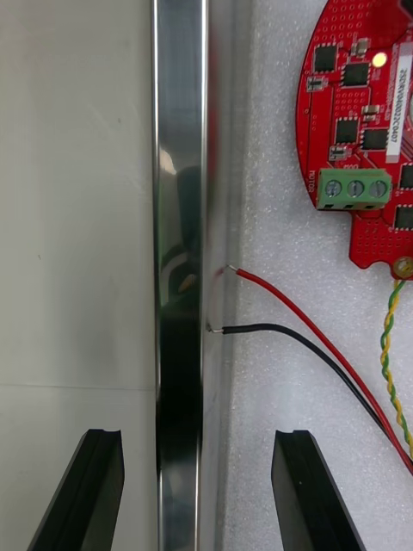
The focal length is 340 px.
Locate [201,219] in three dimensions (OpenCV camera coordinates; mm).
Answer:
(1, -12, 73)

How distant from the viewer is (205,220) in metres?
0.074

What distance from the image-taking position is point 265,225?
0.100 meters

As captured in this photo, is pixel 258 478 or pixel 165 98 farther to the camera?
pixel 258 478

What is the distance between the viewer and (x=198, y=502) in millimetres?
91

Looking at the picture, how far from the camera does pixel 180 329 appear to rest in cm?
7.9

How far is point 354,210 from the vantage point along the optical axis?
92mm

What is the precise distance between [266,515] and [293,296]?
0.278 ft

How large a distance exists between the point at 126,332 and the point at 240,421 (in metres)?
0.050

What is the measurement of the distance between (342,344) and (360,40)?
0.274 ft

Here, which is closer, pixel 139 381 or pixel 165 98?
pixel 165 98

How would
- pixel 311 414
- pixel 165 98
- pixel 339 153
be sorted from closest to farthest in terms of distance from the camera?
pixel 165 98
pixel 339 153
pixel 311 414

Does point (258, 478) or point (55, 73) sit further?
point (258, 478)

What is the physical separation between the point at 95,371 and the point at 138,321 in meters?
0.026

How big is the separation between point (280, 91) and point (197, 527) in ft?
0.398

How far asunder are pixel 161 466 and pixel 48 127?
4.04 inches

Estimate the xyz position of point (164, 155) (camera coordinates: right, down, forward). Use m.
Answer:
(-0.007, -0.025, 0.071)

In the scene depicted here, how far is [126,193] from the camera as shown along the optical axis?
0.348 ft

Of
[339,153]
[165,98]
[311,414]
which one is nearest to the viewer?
[165,98]

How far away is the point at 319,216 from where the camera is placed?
0.098 meters

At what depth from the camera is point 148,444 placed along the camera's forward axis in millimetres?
129

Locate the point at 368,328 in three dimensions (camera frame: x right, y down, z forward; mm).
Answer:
(52, 16, 105)

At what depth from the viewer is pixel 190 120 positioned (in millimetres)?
69
